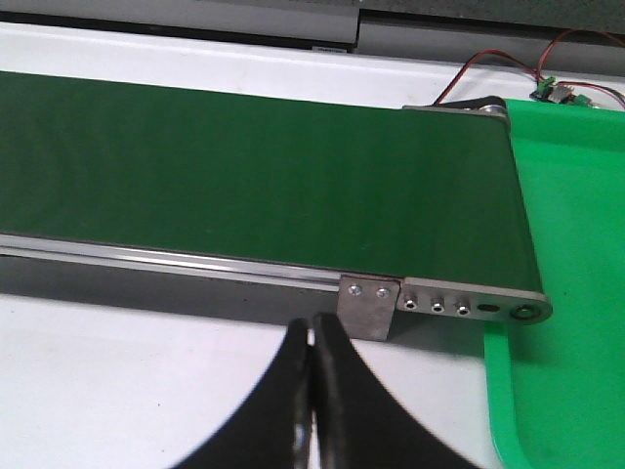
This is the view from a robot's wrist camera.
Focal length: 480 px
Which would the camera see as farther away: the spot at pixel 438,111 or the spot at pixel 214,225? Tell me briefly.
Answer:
I'd go with the spot at pixel 438,111.
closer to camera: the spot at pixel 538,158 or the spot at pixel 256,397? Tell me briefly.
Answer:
The spot at pixel 256,397 is closer to the camera.
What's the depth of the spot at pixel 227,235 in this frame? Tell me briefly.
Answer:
The spot at pixel 227,235 sits about 28.0 cm away.
